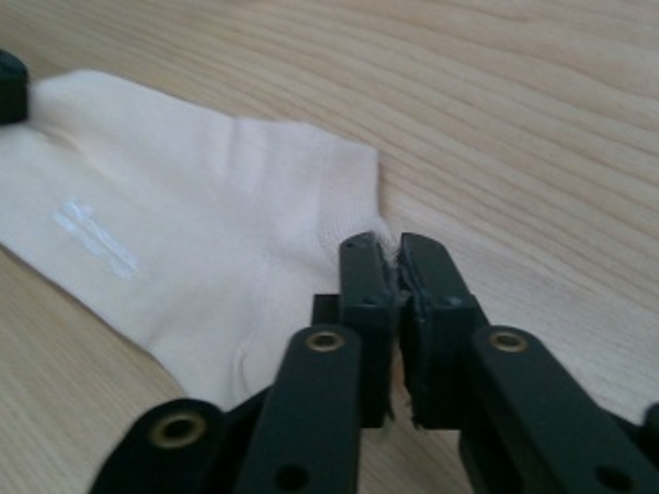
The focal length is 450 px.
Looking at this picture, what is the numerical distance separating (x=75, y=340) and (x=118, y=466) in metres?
0.115

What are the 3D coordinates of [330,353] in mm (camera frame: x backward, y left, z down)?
(-69, 0, 16)

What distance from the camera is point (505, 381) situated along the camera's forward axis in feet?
0.199

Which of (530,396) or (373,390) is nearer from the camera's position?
(530,396)

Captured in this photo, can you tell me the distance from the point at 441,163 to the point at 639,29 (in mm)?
82

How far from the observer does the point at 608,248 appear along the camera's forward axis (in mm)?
117

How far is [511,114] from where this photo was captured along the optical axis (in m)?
0.143

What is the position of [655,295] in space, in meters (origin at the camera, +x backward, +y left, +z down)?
(-0.109, -0.083, 0.012)

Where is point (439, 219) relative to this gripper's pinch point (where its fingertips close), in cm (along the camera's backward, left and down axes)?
(-2.3, -1.9, -1.7)

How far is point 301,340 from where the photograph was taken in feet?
0.237

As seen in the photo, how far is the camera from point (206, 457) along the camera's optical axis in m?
0.053

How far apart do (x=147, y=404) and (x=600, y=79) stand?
0.171 m

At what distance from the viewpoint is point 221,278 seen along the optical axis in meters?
0.133

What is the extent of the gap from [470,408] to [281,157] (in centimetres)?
10.7

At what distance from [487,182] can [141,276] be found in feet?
0.369

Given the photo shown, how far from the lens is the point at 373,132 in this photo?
155 mm

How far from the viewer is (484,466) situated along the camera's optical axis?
0.213ft

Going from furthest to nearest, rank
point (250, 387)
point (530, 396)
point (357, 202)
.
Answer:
1. point (357, 202)
2. point (250, 387)
3. point (530, 396)

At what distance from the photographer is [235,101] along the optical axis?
0.179 metres

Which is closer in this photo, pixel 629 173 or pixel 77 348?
pixel 629 173

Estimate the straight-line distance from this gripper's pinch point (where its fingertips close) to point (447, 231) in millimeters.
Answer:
32

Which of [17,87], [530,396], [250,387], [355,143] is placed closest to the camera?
[530,396]

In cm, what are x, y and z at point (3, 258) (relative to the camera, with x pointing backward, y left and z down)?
(-17.5, 12.4, 0.4)

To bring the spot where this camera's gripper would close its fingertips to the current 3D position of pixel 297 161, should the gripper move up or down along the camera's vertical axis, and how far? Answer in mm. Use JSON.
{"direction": "up", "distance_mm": 37}

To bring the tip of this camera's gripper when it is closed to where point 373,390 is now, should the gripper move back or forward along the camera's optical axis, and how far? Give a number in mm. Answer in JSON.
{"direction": "back", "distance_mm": 33}

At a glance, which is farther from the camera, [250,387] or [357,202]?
[357,202]

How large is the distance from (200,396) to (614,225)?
0.391 feet
